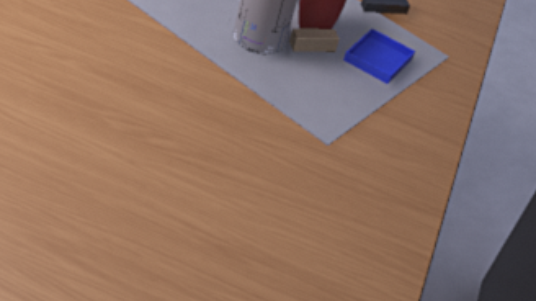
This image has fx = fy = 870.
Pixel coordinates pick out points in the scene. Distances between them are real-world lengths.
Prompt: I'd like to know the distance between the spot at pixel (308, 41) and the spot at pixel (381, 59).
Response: around 9.8 centimetres

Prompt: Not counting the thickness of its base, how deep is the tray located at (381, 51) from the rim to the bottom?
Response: around 1.1 centimetres

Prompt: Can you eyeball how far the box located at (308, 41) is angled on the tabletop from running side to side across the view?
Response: around 13°

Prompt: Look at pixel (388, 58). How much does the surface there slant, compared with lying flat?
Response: around 1°

